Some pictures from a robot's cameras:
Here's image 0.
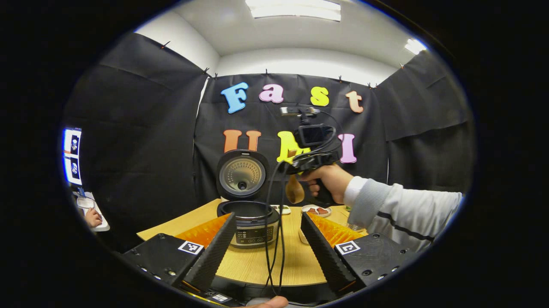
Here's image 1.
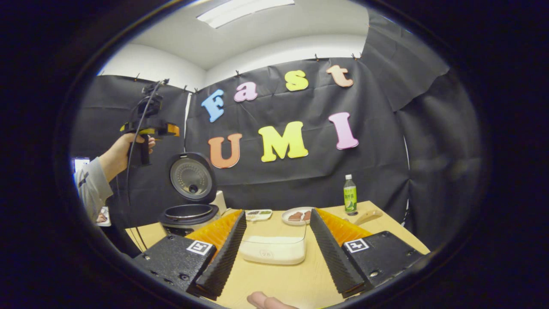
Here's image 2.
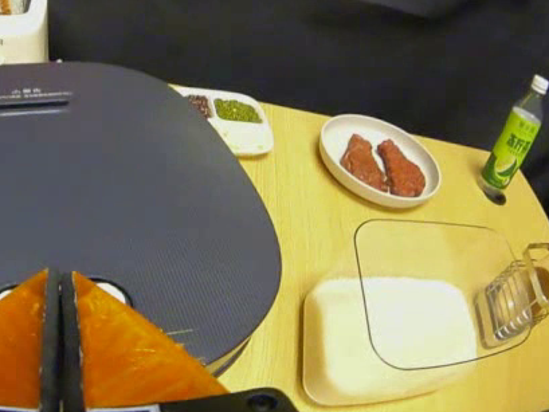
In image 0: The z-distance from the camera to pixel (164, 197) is 27.5 inches.
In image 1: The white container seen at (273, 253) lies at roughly 11.3 inches from the camera.
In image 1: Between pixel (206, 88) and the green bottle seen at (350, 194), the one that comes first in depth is the green bottle seen at (350, 194).
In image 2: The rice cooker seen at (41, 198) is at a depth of 6.1 inches.
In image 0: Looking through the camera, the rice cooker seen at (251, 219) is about 14.2 inches away.
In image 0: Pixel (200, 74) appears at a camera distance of 37.3 inches.
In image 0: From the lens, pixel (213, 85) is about 42.7 inches away.
